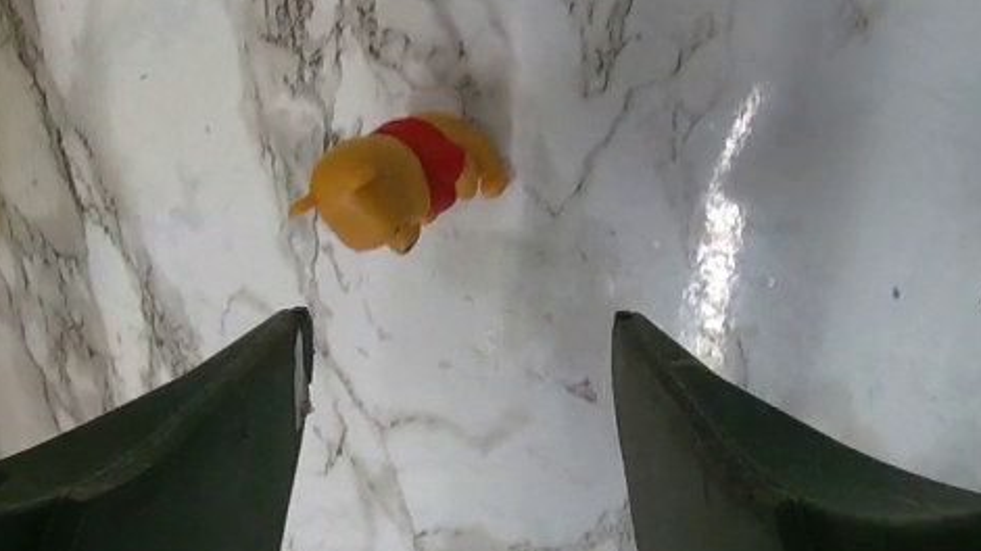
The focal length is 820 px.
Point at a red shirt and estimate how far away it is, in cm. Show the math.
Location: (439, 153)
Edge pixels: (407, 120), (456, 200)
Span in the image = √((456 - 407)² + (200 - 120)²) = 94 px
True span ≈ 2.2 cm
Distance from the camera = focal length × true span / span in the image = 820 × 2.2 / 94 = 19.2 cm
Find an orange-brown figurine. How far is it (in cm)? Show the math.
Location: (389, 182)
Edge pixels: (364, 135), (421, 226)
Span in the image = √((421 - 364)² + (226 - 135)²) = 107 px
True span ≈ 2.3 cm
Distance from the camera = focal length × true span / span in the image = 820 × 2.3 / 107 = 17.6 cm
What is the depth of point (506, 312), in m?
0.222
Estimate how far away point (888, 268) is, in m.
0.173
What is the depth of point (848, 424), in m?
0.189
